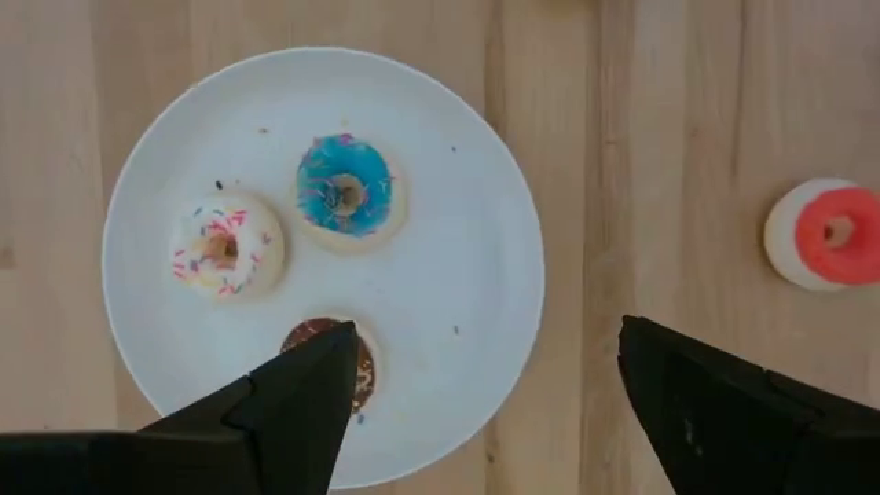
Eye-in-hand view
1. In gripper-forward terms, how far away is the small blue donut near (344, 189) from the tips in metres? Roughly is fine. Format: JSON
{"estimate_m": 0.10}
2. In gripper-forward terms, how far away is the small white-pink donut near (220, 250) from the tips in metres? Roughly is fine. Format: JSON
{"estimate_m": 0.09}
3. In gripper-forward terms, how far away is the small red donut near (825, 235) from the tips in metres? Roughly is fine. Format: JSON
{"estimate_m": 0.09}
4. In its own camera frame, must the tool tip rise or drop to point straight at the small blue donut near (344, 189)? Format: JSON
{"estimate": "up"}
